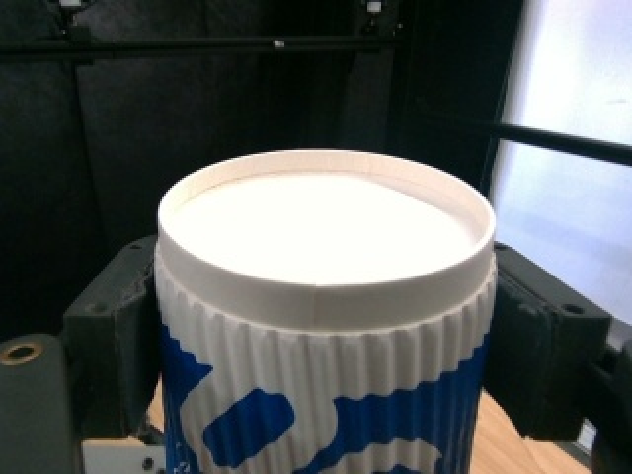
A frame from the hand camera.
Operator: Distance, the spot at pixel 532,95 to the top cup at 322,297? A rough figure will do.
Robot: 174 centimetres
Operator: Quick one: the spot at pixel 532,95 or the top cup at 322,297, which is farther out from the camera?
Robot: The spot at pixel 532,95
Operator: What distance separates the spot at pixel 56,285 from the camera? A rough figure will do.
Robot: 116 centimetres
